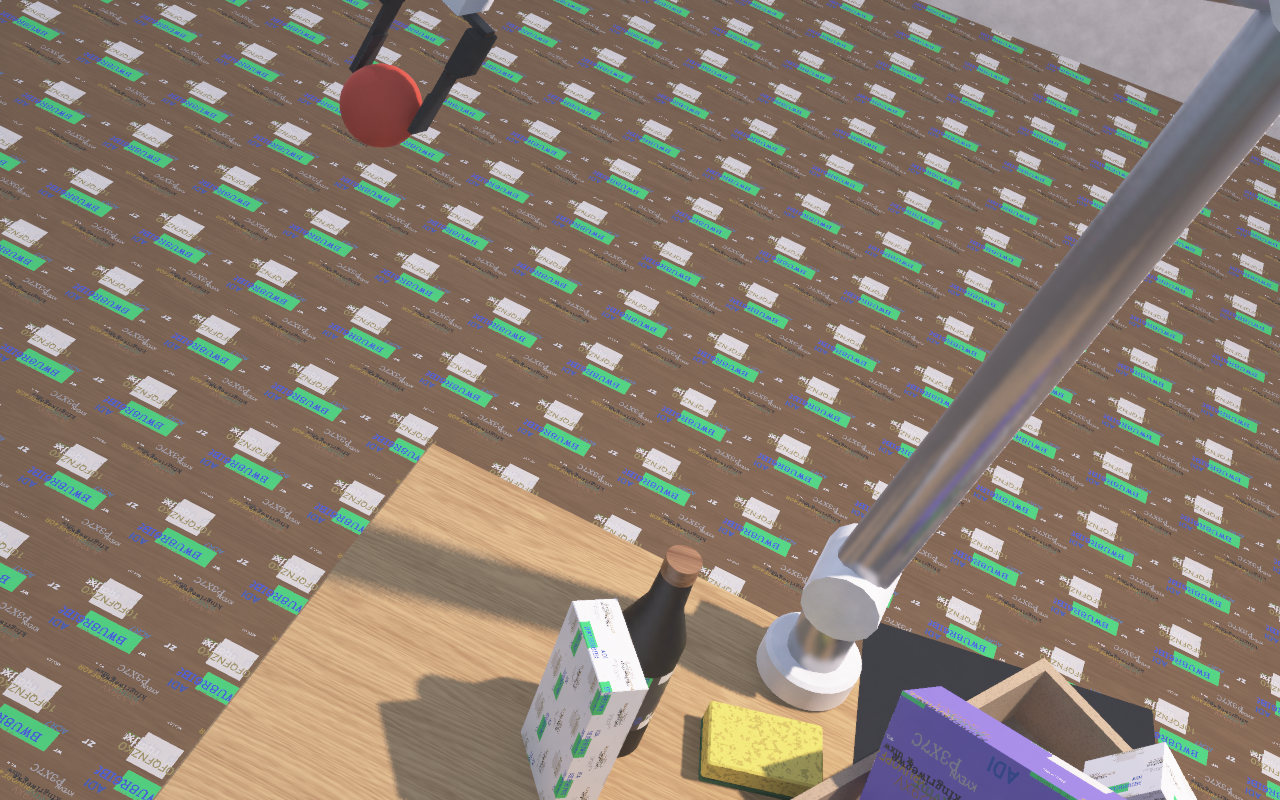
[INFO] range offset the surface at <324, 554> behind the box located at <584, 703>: 4.6 feet.
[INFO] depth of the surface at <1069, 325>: 4.1 feet.
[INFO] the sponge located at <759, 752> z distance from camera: 4.9 feet.
